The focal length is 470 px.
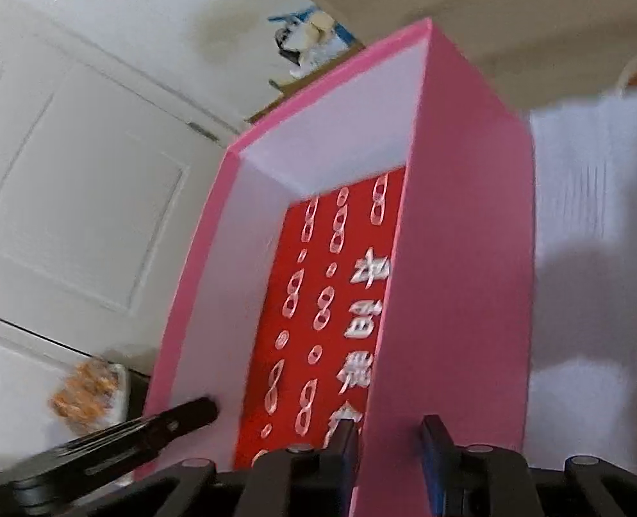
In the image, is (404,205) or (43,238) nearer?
(404,205)

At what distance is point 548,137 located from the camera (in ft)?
0.876

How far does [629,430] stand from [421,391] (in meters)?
0.100

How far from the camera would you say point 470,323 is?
0.178 m

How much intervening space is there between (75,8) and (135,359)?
1063mm

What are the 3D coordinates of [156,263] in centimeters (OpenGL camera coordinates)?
(-47.1, -0.5, -132.8)

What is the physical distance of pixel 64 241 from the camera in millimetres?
1169

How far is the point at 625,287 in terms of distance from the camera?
0.191 metres

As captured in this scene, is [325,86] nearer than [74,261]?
Yes

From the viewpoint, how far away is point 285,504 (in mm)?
71

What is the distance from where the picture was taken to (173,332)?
1.017 ft

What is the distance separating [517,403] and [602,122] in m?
0.175

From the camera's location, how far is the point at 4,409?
3.271 feet

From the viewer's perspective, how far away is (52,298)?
112.8 cm

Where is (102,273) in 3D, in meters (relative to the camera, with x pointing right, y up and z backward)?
(-0.598, -0.027, -1.225)

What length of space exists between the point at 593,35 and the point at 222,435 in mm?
609

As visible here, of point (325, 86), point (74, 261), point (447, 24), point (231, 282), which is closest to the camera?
point (325, 86)

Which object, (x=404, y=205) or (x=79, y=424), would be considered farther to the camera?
(x=79, y=424)

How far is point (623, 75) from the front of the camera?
20.25 inches

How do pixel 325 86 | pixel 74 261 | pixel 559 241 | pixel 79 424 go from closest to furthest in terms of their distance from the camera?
pixel 559 241, pixel 325 86, pixel 79 424, pixel 74 261

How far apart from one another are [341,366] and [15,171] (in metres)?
1.215

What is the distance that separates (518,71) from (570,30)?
0.376ft

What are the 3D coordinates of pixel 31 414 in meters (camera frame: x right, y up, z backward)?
(-0.769, -0.371, -1.041)
